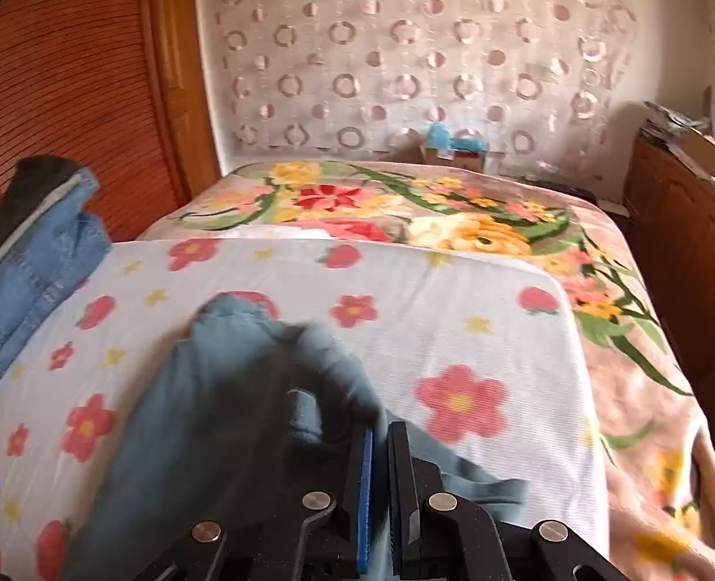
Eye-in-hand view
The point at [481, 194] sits 104.4 centimeters from the camera.
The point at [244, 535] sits 6.3 centimeters from the camera.
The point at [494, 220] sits 91.9 centimeters from the camera.
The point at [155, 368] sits 23.0 centimeters from the camera.
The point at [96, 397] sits 21.1 centimeters from the camera.
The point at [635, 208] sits 135.7 centimeters from the camera.
